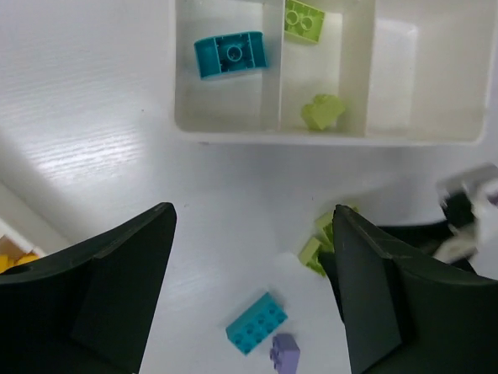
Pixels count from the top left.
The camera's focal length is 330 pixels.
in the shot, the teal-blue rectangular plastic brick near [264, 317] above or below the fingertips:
below
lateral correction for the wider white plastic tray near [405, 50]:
right
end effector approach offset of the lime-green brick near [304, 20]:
23.3 cm
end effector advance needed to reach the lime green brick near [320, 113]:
17.1 cm
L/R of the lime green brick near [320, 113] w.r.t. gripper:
right
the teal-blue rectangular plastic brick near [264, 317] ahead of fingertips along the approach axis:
2.7 cm
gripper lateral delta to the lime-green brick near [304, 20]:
right: 4.5 cm
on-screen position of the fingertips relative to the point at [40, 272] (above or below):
above
